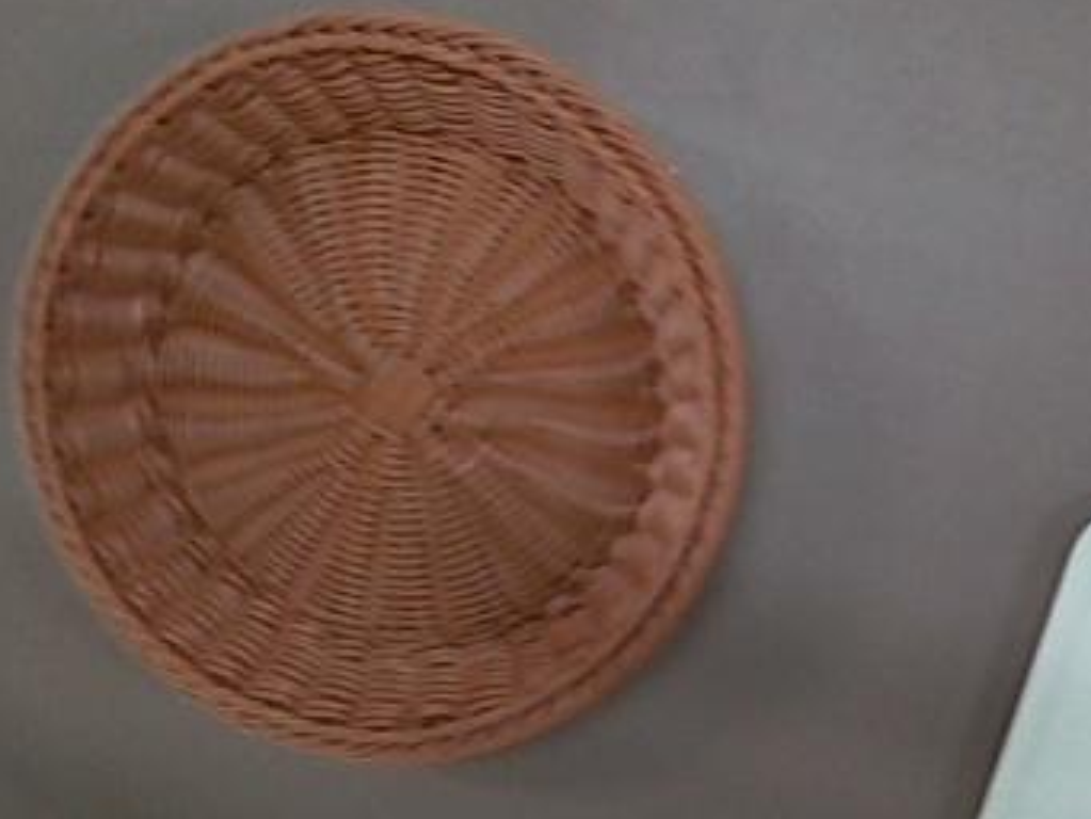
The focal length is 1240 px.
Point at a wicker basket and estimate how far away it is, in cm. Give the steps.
Pixel: (388, 372)
Edges: (382, 17), (382, 756)
Size in pixels = 756 - 17 = 739 px
Real size ≈ 28.6 cm
Distance from the camera = focal length * real size / size in pixels = 1240 * 28.6 / 739 = 48.0 cm
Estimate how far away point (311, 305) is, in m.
0.519
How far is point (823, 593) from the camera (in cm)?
54.7
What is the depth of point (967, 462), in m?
0.534
